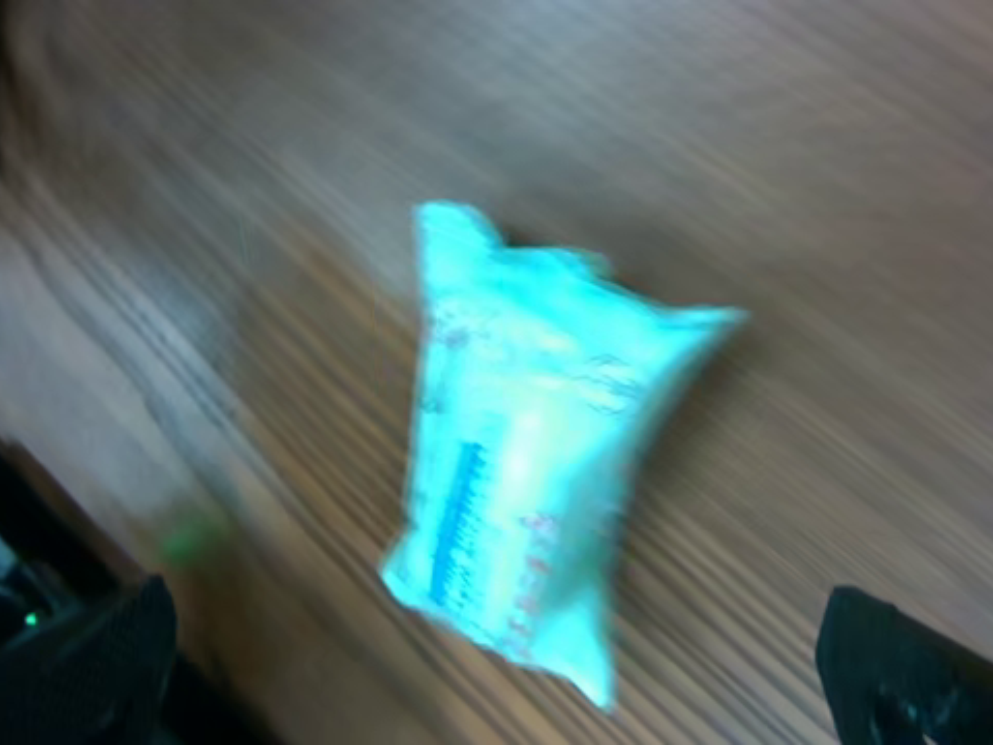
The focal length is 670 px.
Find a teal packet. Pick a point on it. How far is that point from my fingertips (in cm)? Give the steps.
Where the fingertips would meet: at (494, 617), depth ≈ 9.5 cm
Teal packet: at (559, 361), depth ≈ 15.6 cm
Forward = object depth - fingertip depth = 15.6 - 9.5 = 6.1 cm
Right of the fingertips ≈ 1.5 cm
Down from the fingertips ≈ -3.7 cm
Straight-line distance = sqrt(forward^2 + right^2 + down^2) = sqrt(6.1^2 + 1.5^2 + (-3.7)^2) = 7.3 cm
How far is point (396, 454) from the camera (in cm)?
23.2
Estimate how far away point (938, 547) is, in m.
0.17
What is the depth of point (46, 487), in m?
0.33
